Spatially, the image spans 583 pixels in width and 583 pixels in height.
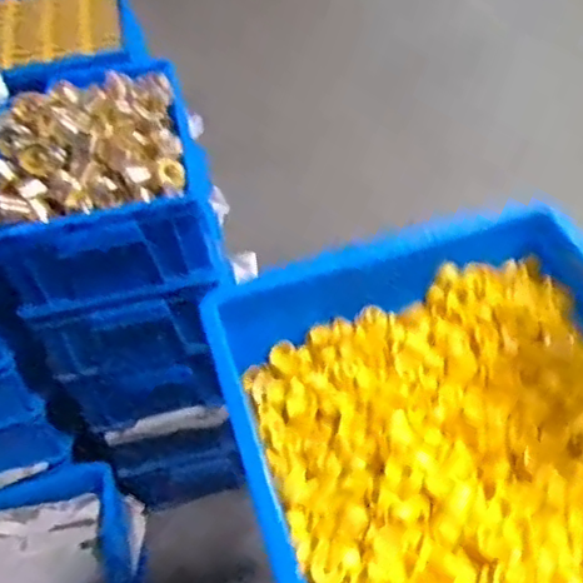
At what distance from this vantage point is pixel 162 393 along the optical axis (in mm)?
1181

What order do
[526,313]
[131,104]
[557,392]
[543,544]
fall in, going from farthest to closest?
[131,104]
[526,313]
[557,392]
[543,544]

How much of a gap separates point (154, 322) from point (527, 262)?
546 millimetres

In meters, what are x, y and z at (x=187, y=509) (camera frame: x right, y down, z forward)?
(-0.170, 0.365, 1.285)

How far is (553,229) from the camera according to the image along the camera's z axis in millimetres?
717

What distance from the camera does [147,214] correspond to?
38.43 inches

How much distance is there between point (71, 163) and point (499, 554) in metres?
0.706

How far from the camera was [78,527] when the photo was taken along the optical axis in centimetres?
112.2

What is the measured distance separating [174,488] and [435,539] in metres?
0.806

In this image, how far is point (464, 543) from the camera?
54.2 centimetres

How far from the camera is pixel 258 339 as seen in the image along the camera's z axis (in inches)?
28.66

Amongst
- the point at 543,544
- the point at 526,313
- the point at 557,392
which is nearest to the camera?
the point at 543,544

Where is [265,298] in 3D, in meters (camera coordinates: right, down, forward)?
(-0.021, 0.008, 0.708)

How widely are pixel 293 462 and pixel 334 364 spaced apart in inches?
3.96

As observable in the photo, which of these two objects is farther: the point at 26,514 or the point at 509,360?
the point at 26,514

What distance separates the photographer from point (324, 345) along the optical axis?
0.724 metres

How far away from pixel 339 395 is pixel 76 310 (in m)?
0.493

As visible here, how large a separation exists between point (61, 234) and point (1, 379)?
0.264 metres

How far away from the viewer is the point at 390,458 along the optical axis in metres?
0.605

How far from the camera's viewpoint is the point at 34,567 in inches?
44.41

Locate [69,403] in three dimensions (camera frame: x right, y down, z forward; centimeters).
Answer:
(-31.7, 16.7, 116.8)

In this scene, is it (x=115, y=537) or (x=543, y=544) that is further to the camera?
(x=115, y=537)

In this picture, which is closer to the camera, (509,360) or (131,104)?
(509,360)
